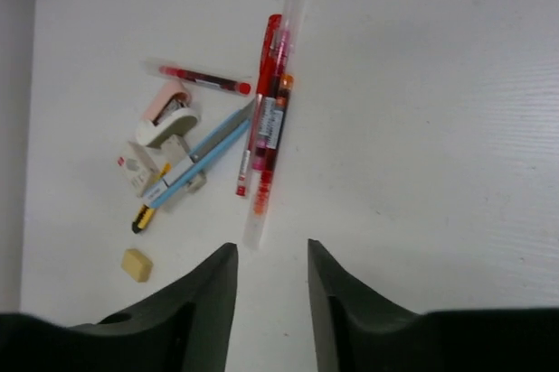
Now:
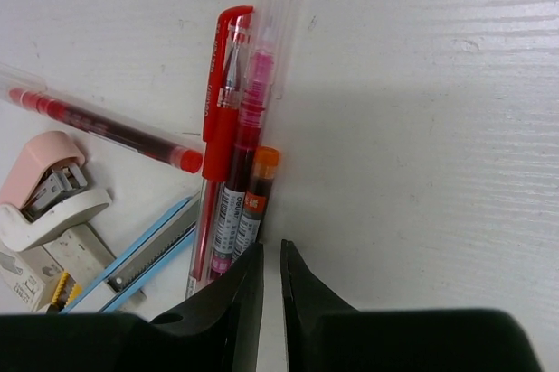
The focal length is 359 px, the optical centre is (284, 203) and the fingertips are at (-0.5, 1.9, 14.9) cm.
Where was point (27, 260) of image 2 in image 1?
[143, 161]
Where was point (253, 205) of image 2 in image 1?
[279, 102]
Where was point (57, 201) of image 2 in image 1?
[172, 112]
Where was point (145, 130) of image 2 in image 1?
[223, 77]
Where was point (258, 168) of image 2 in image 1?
[283, 84]
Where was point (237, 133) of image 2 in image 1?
[274, 68]
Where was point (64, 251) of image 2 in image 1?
[168, 147]
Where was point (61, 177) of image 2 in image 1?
[176, 103]
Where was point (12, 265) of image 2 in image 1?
[133, 166]
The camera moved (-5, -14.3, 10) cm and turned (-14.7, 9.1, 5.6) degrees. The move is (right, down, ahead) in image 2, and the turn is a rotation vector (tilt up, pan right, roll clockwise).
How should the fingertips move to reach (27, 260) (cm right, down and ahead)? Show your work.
Match in image 1: (143, 161)
Lens distortion: small
Corrected for the turn = (143, 161) rotated by (14.7, -9.1, -5.6) degrees = (51, 74)
Disparity in y = 74 - 260 = -186 px
Pixels from centre = 74 - 203 = -129 px
Depth = (focal length * move down - pixels from centre * move ahead) / disparity = (359 * (-14.3) - (-129) * 10) / (-186) = (-5133.7 - (-1290)) / (-186) = -3843.7 / (-186) = 20.7 cm
Right of the camera: about -15.1 cm
Down from the camera: about 3.4 cm
Offset = (right, down, depth) - fingertips = (-15.1, 3.4, 20.7) - (-0.5, 1.9, 14.9) = (-14.6, 1.5, 5.8) cm
Between the fingers? no
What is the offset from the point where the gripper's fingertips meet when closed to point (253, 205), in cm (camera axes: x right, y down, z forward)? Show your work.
Match in image 1: (279, 102)
Lens distortion: small
Corrected for the turn = (279, 102) rotated by (14.7, -9.1, -5.6) degrees = (201, -7)
Disparity in y = -7 - 205 = -212 px
Pixels from centre = -7 - 203 = -210 px
Depth = (focal length * move down - pixels from centre * move ahead) / disparity = (359 * (-14.3) - (-210) * 10) / (-212) = (-5133.7 - (-2100)) / (-212) = -3033.7 / (-212) = 14.3 cm
Right of the camera = (x - centre x) * depth / focal length = (253 - 284) * 14.3 / 359 = -1.2 cm
Down from the camera = (y - centre y) * depth / focal length = (205 - 203) * 14.3 / 359 = 0.1 cm
Offset = (right, down, depth) - fingertips = (-1.2, 0.1, 14.3) - (-0.5, 1.9, 14.9) = (-0.7, -1.8, -0.6) cm
Between the fingers? maybe
